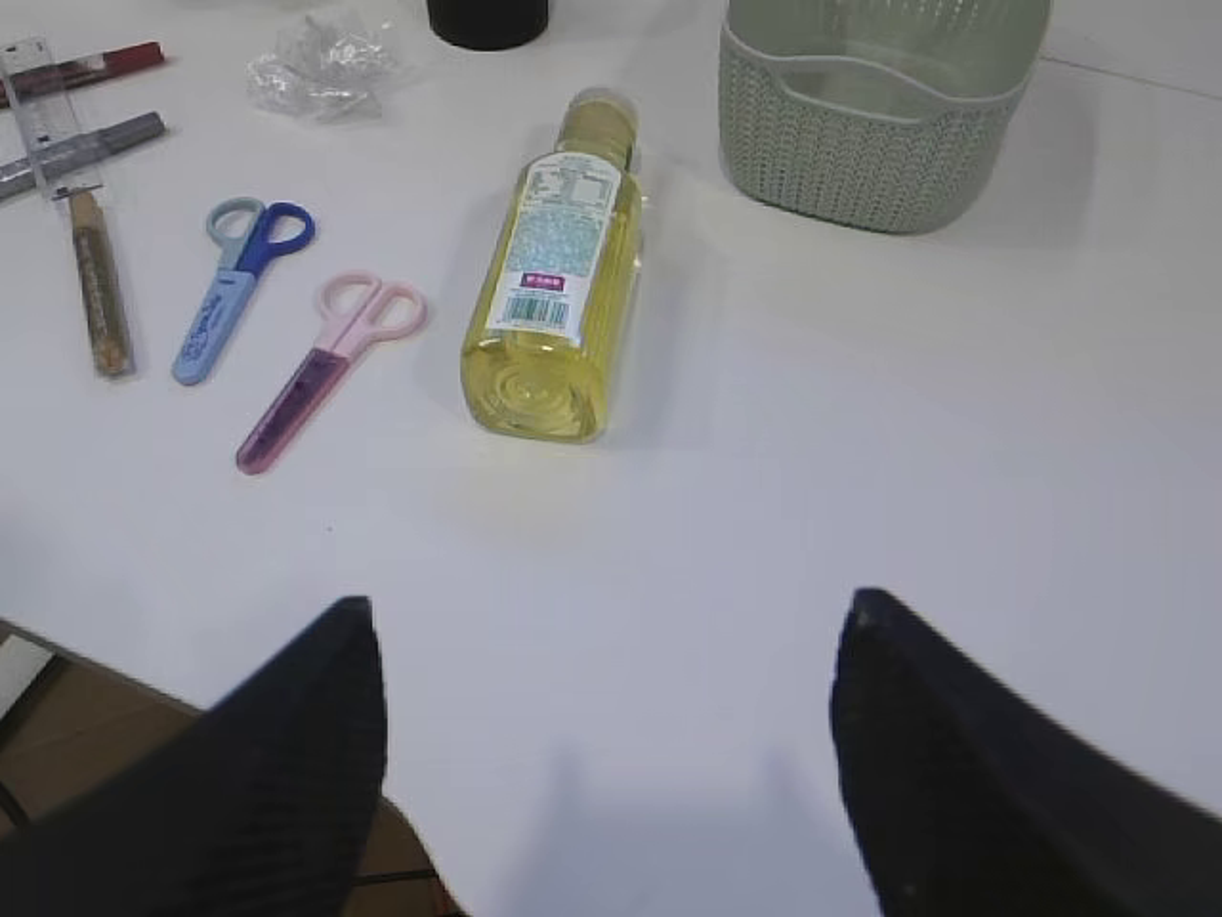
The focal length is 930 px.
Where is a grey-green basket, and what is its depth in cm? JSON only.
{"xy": [879, 86], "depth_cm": 42.9}
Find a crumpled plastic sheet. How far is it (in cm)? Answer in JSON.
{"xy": [321, 58], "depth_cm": 59.1}
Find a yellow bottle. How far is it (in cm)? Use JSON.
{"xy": [550, 268], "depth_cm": 39.4}
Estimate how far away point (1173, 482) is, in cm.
41.0
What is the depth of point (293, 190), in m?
0.515
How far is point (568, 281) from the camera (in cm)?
39.0
